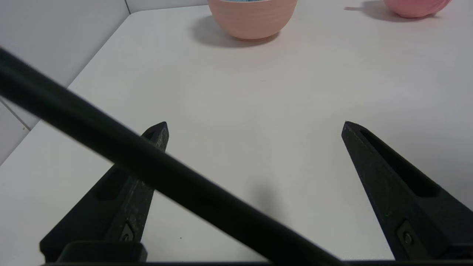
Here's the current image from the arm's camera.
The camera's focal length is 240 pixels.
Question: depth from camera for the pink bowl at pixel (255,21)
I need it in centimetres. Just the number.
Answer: 34.0

